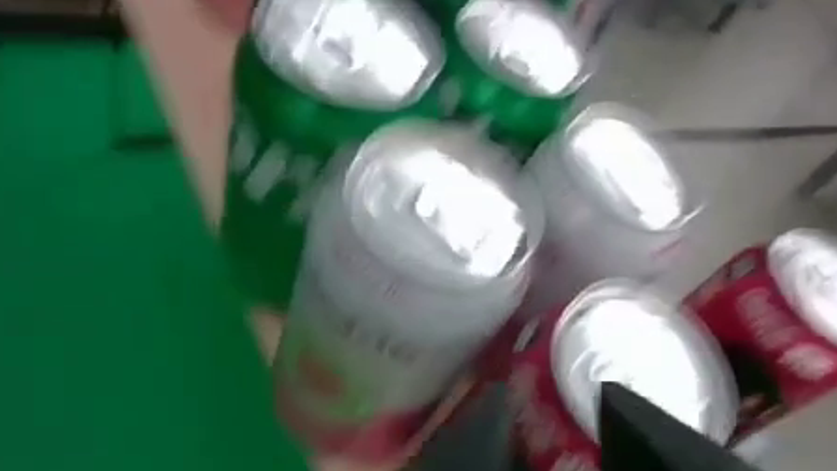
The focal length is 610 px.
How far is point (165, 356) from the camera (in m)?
0.376
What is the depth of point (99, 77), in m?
0.466
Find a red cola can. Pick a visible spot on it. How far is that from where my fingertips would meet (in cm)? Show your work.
Where the fingertips would meet: pixel (567, 410), depth ~ 10.9 cm
Red cola can: pixel (796, 307), depth ~ 21.2 cm
Forward = object depth - fingertip depth = 21.2 - 10.9 = 10.3 cm
Right of the fingertips ~ 9.1 cm
Down from the fingertips ~ -1.8 cm
Total distance = sqrt(forward**2 + right**2 + down**2) = sqrt(10.3**2 + 9.1**2 + (-1.8)**2) = 13.9 cm
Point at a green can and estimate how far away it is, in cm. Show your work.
Position in the image: (518, 70)
Edge pixels: (452, 27), (570, 102)
Span in pixels = sqrt((570 - 452)**2 + (102 - 27)**2) = 140 px
True span ~ 5.0 cm
Distance from the camera = focal length * true span / span in pixels = 610 * 5.0 / 140 = 21.8 cm
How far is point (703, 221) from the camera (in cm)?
226.0
